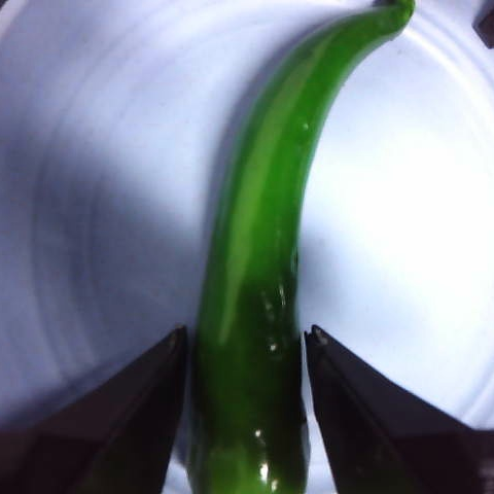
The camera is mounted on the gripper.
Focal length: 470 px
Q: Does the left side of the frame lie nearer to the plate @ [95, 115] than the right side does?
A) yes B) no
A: A) yes
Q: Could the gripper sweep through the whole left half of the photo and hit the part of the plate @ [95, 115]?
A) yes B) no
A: A) yes
